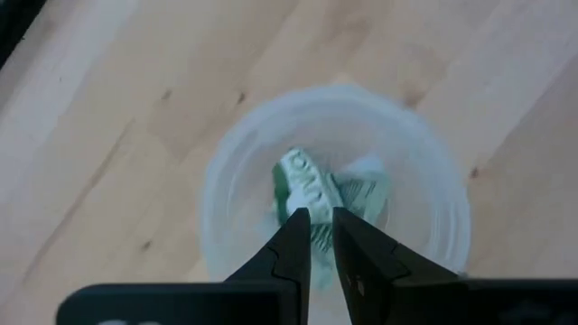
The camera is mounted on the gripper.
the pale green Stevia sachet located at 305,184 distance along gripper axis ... 4.3 cm
